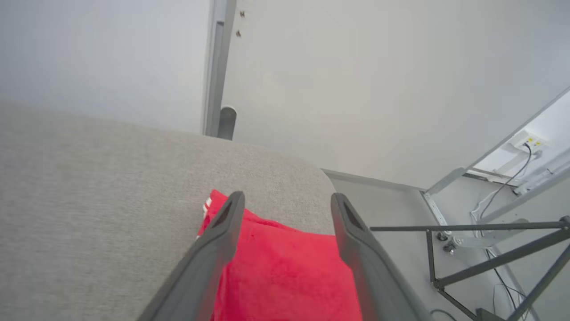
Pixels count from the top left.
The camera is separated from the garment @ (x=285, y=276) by 8 in.
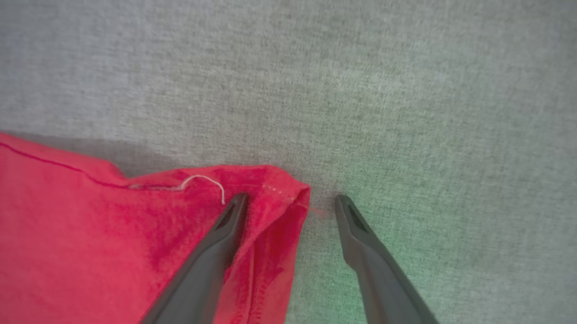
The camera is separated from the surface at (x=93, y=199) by 3 in.
